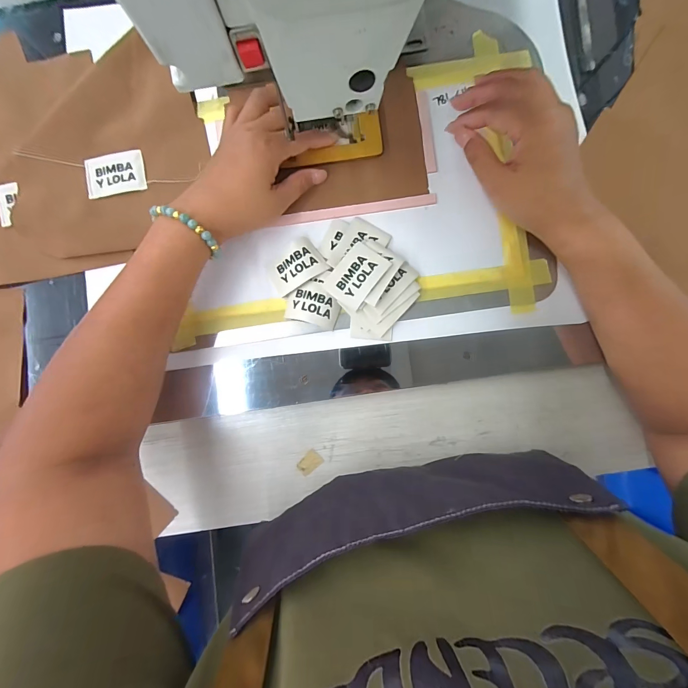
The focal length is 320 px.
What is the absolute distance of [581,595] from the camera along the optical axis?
167 millimetres

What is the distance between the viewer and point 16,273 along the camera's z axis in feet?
1.05

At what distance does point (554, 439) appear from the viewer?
0.33 m

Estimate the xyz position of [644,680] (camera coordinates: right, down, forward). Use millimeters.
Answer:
(129, 144, 139)

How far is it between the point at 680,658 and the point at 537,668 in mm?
59

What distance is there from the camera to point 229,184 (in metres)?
0.27

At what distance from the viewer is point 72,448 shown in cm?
22.1

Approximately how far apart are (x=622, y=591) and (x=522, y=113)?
0.31 meters

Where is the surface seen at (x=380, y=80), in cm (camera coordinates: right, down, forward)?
(2.4, -17.8, 21.9)

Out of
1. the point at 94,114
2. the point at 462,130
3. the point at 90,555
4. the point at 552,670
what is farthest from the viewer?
the point at 94,114

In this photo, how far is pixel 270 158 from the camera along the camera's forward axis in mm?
277

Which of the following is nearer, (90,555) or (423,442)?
(90,555)

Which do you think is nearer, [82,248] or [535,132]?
[535,132]

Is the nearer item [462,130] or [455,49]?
[462,130]

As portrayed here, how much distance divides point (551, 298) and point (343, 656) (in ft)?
1.06

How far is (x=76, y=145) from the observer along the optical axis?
0.32m

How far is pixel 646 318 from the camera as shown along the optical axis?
256mm

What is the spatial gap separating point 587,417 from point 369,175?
32.7 cm

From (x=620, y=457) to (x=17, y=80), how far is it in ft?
2.33

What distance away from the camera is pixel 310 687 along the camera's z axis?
15.2 centimetres

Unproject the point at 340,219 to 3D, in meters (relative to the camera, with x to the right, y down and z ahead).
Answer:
(-0.004, -0.123, 0.320)

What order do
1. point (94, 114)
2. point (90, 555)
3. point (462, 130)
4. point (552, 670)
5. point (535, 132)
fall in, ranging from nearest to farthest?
1. point (552, 670)
2. point (90, 555)
3. point (535, 132)
4. point (462, 130)
5. point (94, 114)

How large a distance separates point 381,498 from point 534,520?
0.309 ft
